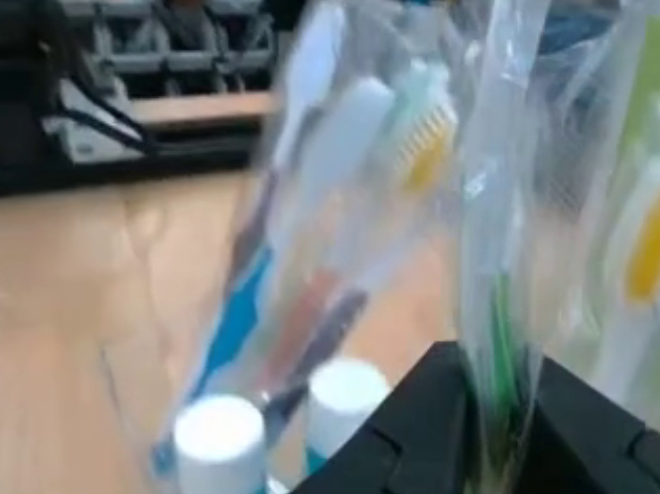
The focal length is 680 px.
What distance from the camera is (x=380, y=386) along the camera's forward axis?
0.633ft

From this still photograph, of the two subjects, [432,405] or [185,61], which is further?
[185,61]

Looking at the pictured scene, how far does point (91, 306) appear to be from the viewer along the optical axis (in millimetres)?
387

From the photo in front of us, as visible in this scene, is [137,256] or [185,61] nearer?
[137,256]

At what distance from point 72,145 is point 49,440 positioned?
268mm

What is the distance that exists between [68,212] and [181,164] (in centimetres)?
8.9

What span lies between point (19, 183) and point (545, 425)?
0.488 meters

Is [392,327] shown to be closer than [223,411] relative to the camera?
No

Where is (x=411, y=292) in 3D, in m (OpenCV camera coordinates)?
(0.050, 0.027, 0.404)

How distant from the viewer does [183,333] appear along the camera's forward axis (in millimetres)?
368

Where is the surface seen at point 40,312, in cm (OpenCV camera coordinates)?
(-15.3, 3.6, 38.3)

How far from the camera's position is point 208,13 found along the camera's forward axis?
2046mm

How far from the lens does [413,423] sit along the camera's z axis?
74mm

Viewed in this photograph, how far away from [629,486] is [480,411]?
1.25 inches

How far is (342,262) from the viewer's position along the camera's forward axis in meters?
0.204

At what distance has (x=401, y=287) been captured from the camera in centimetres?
40.6

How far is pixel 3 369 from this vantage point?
0.343 m

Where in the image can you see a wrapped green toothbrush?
[499,187]
